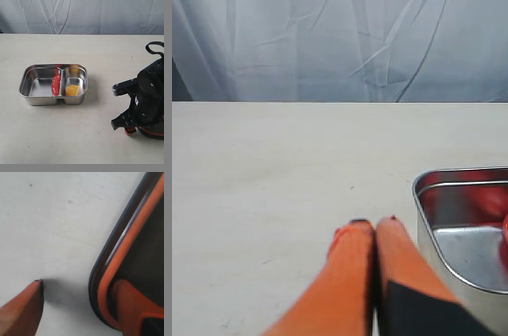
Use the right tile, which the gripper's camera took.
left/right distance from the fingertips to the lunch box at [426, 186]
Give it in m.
right by 0.049 meters
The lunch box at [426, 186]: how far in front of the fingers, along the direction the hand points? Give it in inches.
10.3 inches
